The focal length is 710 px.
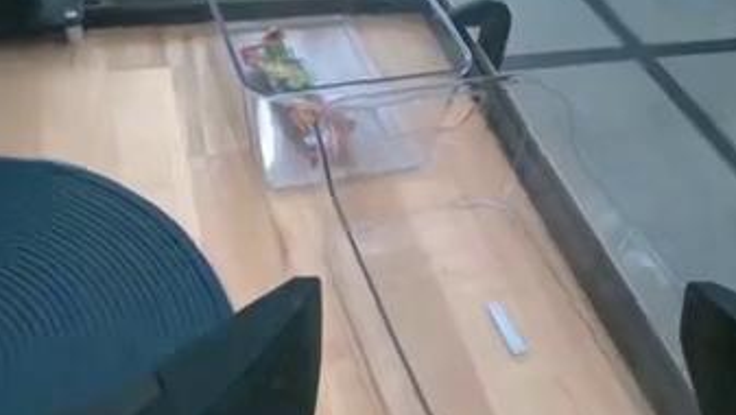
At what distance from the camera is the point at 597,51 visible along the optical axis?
2283mm

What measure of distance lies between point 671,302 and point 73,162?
0.421m

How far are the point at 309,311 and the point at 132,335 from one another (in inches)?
13.90

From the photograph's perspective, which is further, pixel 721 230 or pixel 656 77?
pixel 656 77

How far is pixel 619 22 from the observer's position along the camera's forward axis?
243.4 cm

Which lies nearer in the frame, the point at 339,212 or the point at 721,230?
the point at 339,212

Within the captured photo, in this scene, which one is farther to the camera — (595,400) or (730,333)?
(595,400)

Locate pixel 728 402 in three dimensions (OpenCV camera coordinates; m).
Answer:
(0.047, 0.026, 0.088)

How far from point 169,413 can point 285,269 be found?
403 millimetres

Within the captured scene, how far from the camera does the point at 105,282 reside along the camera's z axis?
0.445 meters

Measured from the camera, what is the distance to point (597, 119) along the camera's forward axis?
2038 mm

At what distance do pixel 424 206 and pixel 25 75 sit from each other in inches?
12.86

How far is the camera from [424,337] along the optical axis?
442mm

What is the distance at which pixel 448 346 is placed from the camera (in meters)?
0.441

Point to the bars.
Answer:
[293,88]

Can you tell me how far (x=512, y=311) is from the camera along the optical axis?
463mm

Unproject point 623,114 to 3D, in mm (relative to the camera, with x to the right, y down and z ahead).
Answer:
(778, -282, 2071)

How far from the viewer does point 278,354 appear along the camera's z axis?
8.6cm
